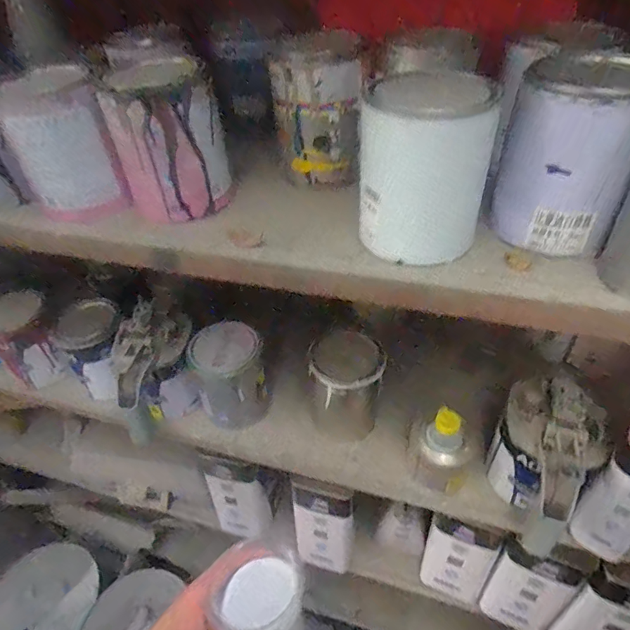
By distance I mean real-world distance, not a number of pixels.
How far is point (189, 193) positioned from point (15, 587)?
1.158 m

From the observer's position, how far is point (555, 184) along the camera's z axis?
0.347 meters

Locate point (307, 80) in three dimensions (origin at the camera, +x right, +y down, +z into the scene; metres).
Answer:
(-0.007, -0.226, 0.426)

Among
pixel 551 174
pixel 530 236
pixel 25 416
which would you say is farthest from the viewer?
pixel 25 416

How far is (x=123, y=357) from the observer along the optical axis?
59.4cm

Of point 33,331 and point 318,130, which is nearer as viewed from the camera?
point 318,130

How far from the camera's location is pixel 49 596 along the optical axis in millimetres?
1083

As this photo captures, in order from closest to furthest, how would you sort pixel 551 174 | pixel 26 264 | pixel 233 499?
pixel 551 174
pixel 26 264
pixel 233 499

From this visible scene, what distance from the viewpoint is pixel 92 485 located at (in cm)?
97.8

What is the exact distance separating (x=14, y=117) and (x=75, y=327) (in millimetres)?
411

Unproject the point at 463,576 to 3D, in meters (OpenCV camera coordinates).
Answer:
(0.252, 0.443, 0.750)

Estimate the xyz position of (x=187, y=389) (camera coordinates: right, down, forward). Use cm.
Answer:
(-19.7, 11.5, 68.2)

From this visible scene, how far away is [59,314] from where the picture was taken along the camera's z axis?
26.61 inches

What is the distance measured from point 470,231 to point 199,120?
0.271 m

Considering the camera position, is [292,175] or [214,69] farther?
[292,175]

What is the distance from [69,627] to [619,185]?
1.413 m

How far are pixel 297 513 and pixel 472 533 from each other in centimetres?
27.9

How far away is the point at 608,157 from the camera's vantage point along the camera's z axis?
1.066 ft

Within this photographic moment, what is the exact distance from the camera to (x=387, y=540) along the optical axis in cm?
81.2

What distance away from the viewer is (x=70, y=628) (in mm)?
1085

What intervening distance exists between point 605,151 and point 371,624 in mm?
1308

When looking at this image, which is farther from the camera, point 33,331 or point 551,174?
point 33,331

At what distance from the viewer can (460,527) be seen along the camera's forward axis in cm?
66.3
